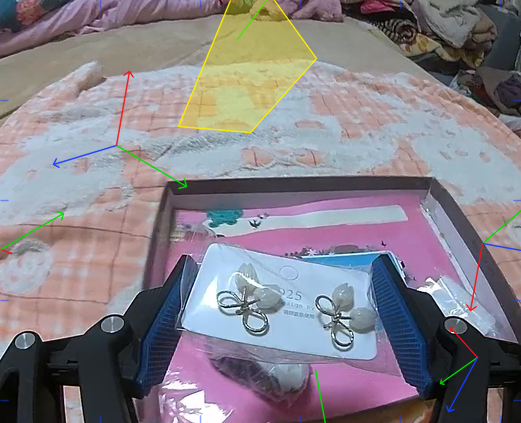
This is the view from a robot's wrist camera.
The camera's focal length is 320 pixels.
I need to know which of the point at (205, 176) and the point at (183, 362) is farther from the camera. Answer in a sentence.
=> I'd go with the point at (205, 176).
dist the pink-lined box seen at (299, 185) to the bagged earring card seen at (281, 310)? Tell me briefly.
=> Best guess: 0.244 m.
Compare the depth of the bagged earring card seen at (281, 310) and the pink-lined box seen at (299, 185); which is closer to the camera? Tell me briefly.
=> Looks like the bagged earring card.
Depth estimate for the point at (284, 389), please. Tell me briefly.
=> 0.180 m from the camera.
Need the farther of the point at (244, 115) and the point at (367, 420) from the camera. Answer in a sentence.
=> The more distant is the point at (244, 115).
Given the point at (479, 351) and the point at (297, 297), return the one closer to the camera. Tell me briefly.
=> the point at (479, 351)
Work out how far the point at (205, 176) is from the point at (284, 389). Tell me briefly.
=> Just about 0.264 m.
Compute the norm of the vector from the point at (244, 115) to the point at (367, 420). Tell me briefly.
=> Close to 0.457 m.
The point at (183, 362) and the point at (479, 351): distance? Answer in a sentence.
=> My estimate is 0.207 m.
